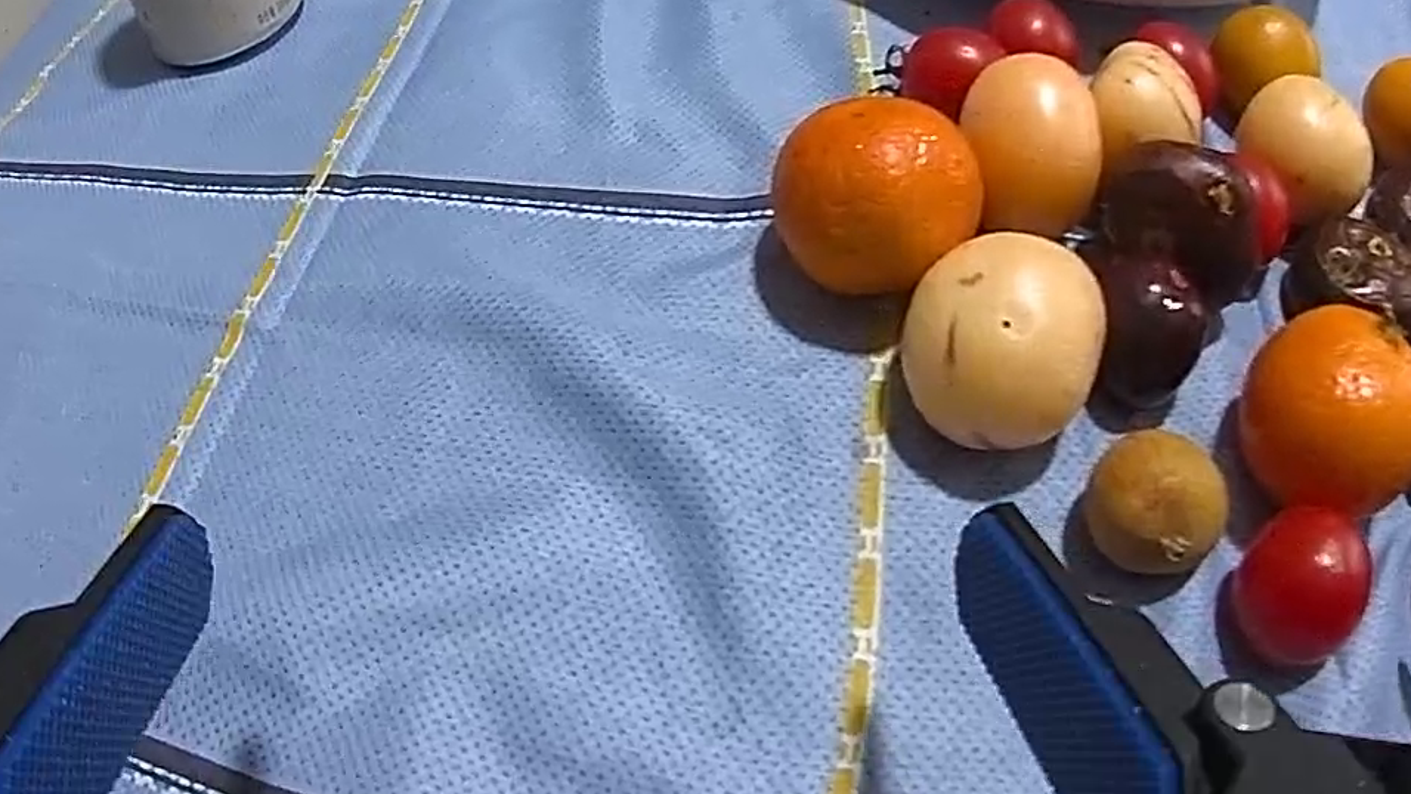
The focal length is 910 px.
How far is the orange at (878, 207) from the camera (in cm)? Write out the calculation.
Actual size ≈ 4.2 cm
Opposite edges: (878, 96), (878, 293)
Size in the image = 293 − 96 = 197 px
Distance from the camera = focal length × actual size ÷ size in the image = 910 × 4.2 ÷ 197 = 19.4 cm
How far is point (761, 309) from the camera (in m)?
0.204
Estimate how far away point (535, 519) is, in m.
0.175
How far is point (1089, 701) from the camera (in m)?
0.072
